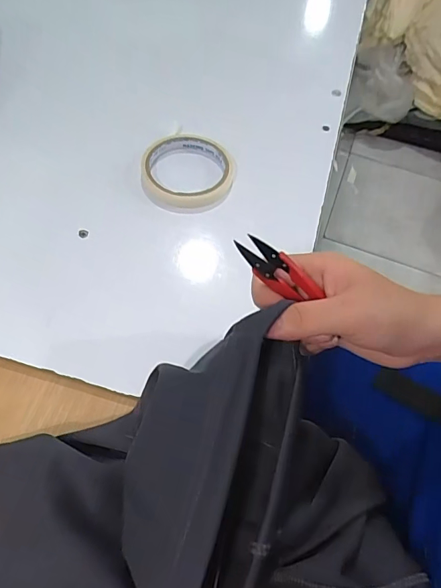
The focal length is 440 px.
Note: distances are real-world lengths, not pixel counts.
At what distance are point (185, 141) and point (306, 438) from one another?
32.1 centimetres

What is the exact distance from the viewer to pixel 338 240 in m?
1.389

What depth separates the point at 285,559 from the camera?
27.6cm

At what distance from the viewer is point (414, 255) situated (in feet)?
4.576

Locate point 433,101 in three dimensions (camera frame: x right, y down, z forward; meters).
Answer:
(0.709, -0.642, 1.456)

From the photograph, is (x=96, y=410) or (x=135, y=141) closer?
(x=96, y=410)

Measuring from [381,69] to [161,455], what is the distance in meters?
1.567

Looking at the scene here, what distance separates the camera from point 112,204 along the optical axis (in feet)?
1.390

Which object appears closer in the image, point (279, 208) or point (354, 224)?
point (354, 224)

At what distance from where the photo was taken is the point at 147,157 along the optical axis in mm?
443

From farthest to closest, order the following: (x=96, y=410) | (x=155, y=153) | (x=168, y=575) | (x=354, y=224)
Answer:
(x=354, y=224)
(x=155, y=153)
(x=96, y=410)
(x=168, y=575)

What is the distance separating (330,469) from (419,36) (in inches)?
62.56

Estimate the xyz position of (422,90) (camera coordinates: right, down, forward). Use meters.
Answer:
(0.668, -0.674, 1.445)

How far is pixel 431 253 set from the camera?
1.401 meters

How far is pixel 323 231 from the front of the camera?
4.539 ft

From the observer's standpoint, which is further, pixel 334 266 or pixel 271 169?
pixel 271 169

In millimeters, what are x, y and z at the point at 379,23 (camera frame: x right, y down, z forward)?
(511, -870, 1404)

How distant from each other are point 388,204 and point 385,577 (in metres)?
1.359

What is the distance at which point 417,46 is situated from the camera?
4.724 feet

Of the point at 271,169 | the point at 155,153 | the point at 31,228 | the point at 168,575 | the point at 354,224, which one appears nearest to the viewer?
the point at 168,575

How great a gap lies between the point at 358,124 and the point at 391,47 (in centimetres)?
27.9

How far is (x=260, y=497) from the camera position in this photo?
27.6 cm

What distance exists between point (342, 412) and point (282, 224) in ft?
5.161
